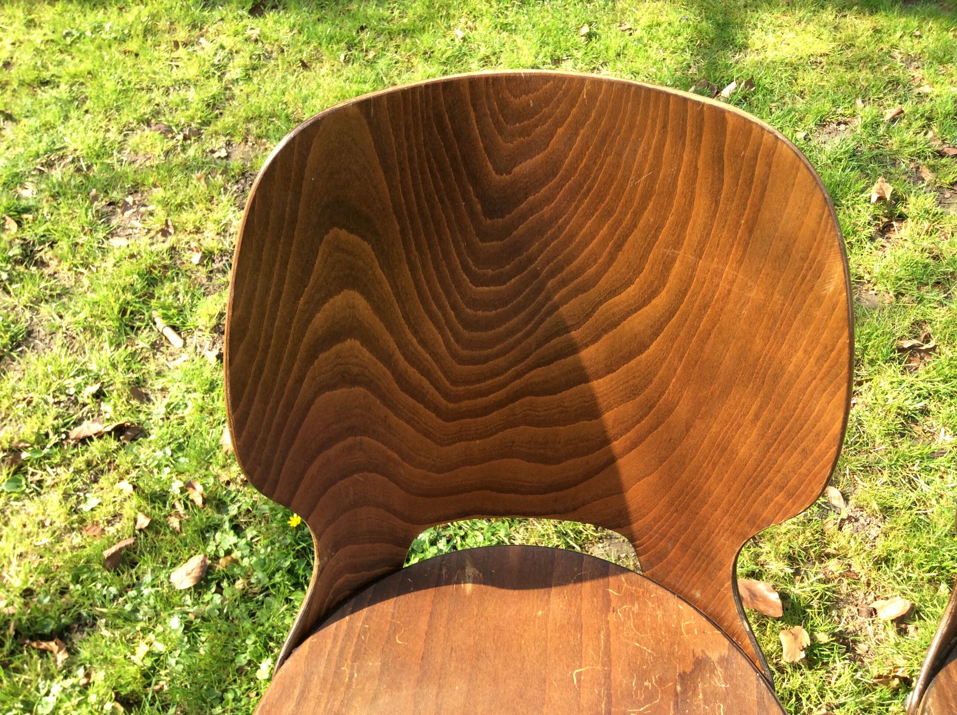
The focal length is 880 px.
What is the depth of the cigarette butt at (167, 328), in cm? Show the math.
Opposite edges: (151, 312), (182, 347)
Real span ≈ 7.6 cm
Apparent span = √((182 - 151)² + (347 - 312)²) = 47 px
Distance = focal length · real span / apparent span = 880 · 7.6 / 47 = 142.3 cm
